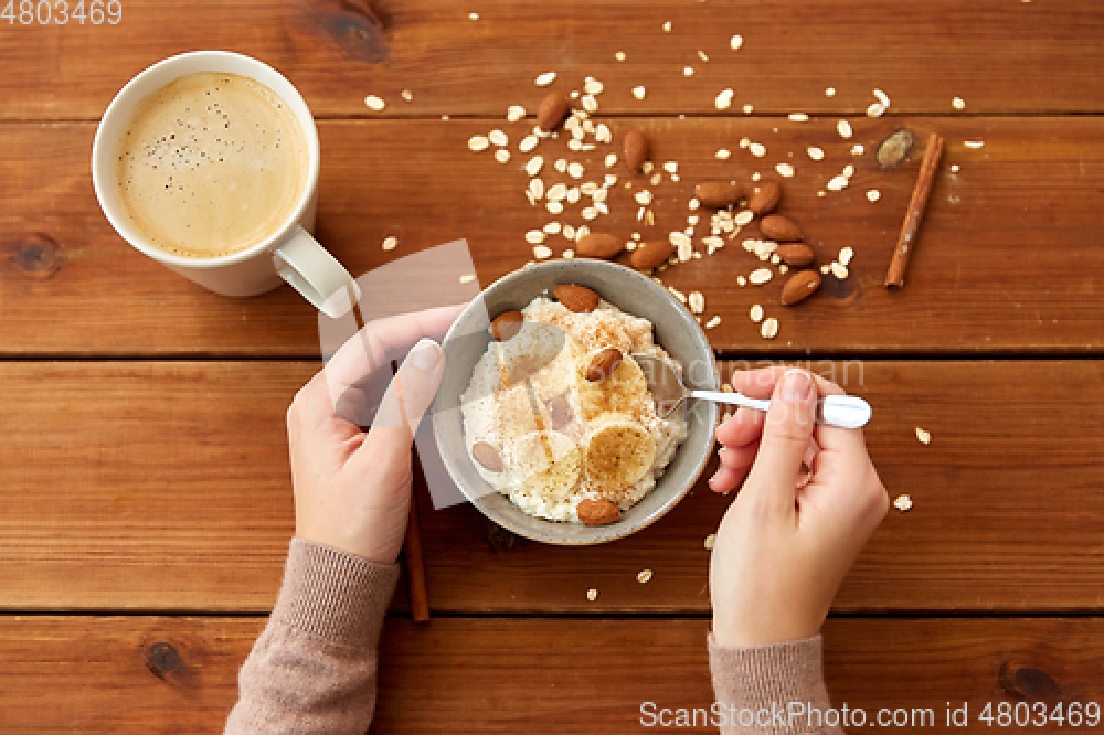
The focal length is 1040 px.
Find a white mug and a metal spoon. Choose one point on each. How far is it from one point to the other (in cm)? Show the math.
White mug: at (259, 257), depth ≈ 49.5 cm
Metal spoon: at (678, 393), depth ≈ 50.4 cm
Difference across the image ≈ 21.2 cm
Depth difference = 50.4 - 49.5 = 0.9 cm
Distance = sqrt(difference across the image^2 + depth difference^2) = sqrt(21.2^2 + 0.9^2) = 21.2 cm
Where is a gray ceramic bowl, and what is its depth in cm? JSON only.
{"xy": [623, 299], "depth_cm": 52.2}
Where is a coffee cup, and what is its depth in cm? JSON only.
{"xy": [219, 177], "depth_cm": 50.3}
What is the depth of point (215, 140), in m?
0.507
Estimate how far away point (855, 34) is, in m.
0.588
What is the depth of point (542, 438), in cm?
50.1
